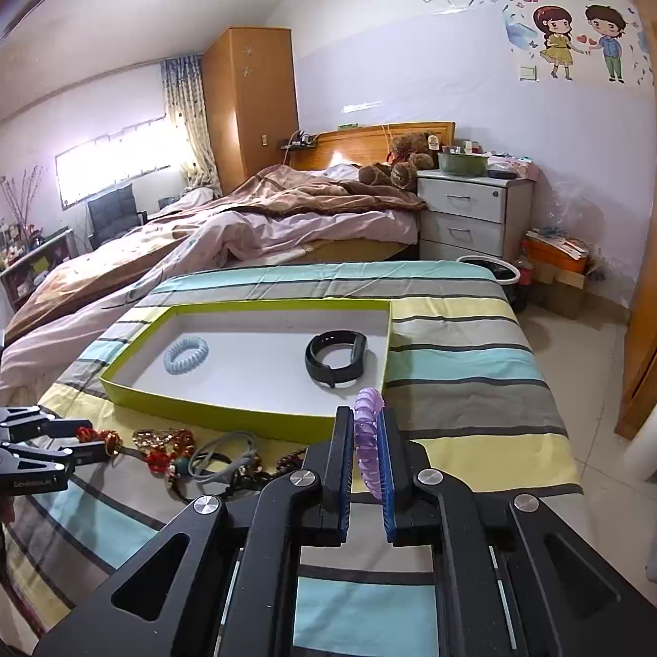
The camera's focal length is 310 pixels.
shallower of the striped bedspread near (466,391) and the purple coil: purple coil
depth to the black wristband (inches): 10
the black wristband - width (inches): 2
